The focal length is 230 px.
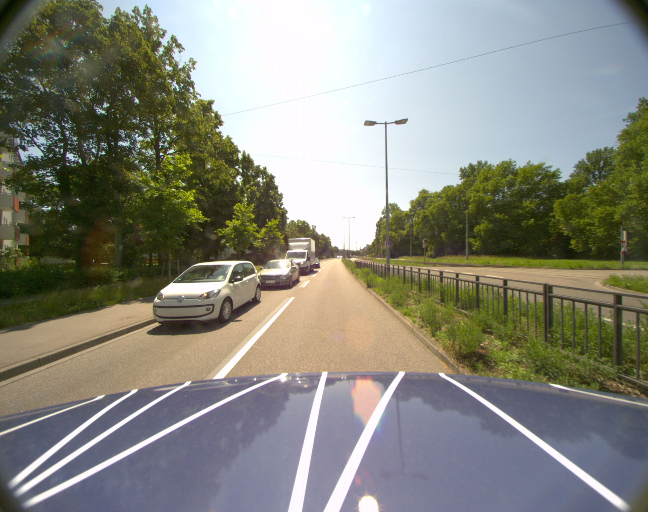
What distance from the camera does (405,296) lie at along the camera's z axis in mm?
7371

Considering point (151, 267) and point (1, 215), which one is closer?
point (151, 267)

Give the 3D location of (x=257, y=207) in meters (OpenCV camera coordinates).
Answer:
(-11.29, -8.50, 37.93)

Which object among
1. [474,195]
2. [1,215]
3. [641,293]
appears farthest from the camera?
[474,195]

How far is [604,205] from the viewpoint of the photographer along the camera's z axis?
34860 millimetres

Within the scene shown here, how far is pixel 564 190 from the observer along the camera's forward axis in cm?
4973

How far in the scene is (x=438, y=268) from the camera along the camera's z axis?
985 inches

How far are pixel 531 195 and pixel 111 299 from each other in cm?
6850

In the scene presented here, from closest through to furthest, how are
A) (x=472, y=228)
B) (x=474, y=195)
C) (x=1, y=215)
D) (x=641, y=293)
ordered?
(x=641, y=293) < (x=1, y=215) < (x=474, y=195) < (x=472, y=228)

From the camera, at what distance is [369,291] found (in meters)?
9.62

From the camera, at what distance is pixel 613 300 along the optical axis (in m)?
8.18

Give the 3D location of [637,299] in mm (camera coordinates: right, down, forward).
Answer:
(11488, 1493, 8382)

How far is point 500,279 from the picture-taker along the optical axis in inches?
574

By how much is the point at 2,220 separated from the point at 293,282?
28.5 meters

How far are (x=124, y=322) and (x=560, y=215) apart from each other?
54.4 metres

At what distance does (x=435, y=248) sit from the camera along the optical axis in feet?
212

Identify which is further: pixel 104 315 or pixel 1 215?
pixel 1 215

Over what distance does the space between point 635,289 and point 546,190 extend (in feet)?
194

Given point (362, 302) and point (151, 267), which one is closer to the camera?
point (362, 302)

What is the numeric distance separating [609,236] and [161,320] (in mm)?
49833

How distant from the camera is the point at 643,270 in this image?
1766cm

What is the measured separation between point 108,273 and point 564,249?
228 ft

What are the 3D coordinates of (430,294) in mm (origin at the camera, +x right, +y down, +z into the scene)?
(3118, 1057, 6747)
